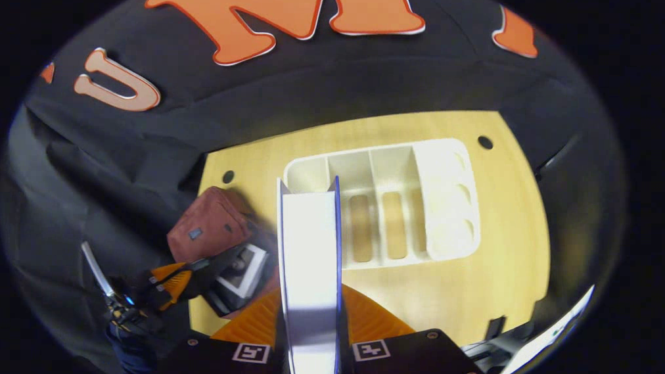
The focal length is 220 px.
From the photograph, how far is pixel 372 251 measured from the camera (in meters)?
0.477

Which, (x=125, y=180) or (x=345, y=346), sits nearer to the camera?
(x=345, y=346)

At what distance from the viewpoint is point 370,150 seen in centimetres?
37.4

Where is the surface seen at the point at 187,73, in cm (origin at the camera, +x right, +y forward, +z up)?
(-28.1, 29.8, 27.4)

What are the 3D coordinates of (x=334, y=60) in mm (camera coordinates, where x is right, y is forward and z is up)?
(13, 328, 267)

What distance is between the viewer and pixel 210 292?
0.470 metres

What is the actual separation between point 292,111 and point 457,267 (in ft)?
1.963

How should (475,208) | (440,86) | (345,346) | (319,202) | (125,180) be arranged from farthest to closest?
1. (125,180)
2. (440,86)
3. (475,208)
4. (319,202)
5. (345,346)

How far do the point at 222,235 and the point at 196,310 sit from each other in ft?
1.258

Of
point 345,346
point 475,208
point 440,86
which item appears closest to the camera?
point 345,346

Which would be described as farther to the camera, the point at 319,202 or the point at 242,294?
the point at 242,294

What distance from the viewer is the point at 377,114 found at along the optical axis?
576 millimetres

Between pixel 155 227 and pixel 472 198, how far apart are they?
1104mm

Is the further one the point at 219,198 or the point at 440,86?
the point at 219,198

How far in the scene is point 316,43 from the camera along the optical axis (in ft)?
0.926

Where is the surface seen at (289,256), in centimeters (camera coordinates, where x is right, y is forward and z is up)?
(-2.6, 12.4, -4.9)

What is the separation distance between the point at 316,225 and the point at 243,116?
0.504 meters

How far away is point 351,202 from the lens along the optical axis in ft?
1.752

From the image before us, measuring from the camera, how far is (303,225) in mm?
129

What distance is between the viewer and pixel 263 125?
0.576 metres

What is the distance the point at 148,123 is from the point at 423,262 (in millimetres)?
896

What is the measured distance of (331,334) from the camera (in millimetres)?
108

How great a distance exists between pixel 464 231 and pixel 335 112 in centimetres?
44.2
